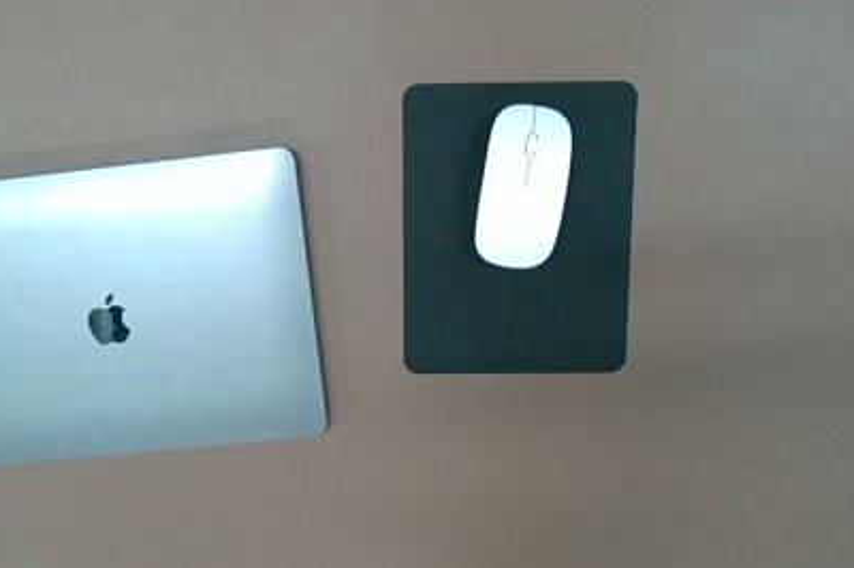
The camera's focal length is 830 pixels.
Which object is smaller, the silver laptop or the mouse, in terms of real physical size?
The mouse.
To get to the silver laptop in this view, which way must the mouse slide, left or right?
Left.
To get to the silver laptop, does the mouse need to travel up or down in the frame?
Down.
